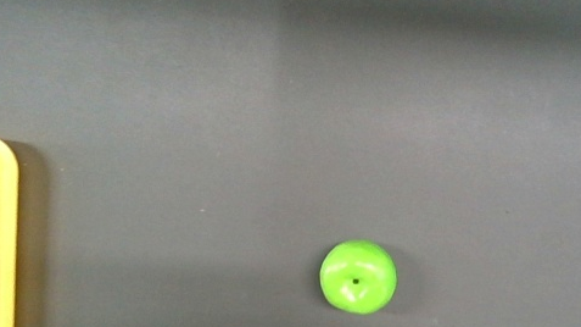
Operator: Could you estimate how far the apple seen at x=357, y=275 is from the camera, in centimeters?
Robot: 48
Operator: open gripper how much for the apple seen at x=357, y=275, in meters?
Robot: 0.08
